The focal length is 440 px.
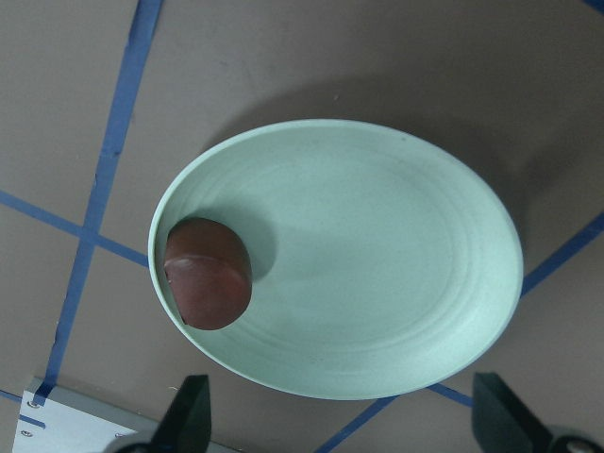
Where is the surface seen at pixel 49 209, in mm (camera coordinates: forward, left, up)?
(259, 153, 9)

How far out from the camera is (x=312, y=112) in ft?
0.680

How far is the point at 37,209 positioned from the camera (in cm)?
26.0

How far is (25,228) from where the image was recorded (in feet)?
0.887

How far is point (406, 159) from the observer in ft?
0.685

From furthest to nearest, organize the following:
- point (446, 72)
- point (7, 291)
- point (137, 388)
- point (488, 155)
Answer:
point (137, 388)
point (7, 291)
point (488, 155)
point (446, 72)

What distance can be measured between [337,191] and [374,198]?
0.065 feet

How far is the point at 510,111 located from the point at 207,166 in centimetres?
14.1

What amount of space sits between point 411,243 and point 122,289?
0.629 feet

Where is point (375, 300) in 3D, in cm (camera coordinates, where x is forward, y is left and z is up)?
(27.1, -4.3, -4.6)

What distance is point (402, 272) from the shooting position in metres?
0.255

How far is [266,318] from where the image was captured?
0.290 metres

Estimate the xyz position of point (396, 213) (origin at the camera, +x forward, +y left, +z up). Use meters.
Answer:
(0.232, -0.048, 0.006)

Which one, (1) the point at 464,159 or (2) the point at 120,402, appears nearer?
(1) the point at 464,159

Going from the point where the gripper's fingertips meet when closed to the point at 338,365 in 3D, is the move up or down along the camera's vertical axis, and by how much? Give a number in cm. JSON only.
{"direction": "down", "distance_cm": 3.7}

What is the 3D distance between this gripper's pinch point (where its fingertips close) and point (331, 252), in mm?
101

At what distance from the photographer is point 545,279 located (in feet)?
0.823

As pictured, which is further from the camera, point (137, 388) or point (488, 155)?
point (137, 388)

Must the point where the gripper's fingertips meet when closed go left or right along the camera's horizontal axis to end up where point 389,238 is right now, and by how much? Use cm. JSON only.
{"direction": "right", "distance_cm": 3.4}

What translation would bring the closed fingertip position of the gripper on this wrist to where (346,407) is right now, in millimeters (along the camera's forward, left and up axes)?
(185, -20, -85)

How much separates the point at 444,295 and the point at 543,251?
59 mm

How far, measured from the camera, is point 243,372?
28.9 centimetres

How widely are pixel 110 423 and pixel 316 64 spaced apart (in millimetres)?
350

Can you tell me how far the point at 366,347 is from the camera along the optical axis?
0.290m

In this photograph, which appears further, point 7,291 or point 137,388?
point 137,388

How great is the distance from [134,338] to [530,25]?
310 millimetres

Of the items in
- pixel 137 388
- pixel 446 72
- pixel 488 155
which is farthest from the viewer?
pixel 137 388
